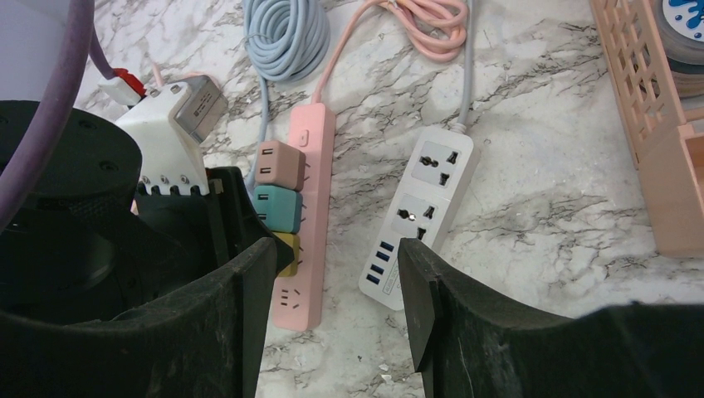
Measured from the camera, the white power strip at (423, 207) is 30.4 centimeters away.
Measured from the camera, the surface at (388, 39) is 37.9 centimeters away.
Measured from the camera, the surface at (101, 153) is 13.9 centimeters away.
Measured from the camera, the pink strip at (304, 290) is 34.7 centimeters away.
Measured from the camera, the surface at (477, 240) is 31.0 centimeters away.
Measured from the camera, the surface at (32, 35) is 69.9 centimeters away.
